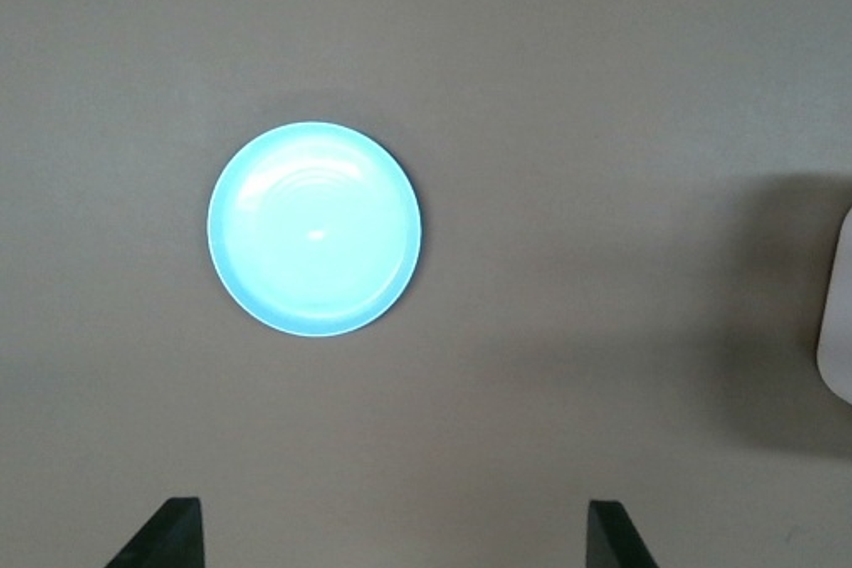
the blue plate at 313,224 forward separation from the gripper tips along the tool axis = 423 mm
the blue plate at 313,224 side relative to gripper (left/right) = left
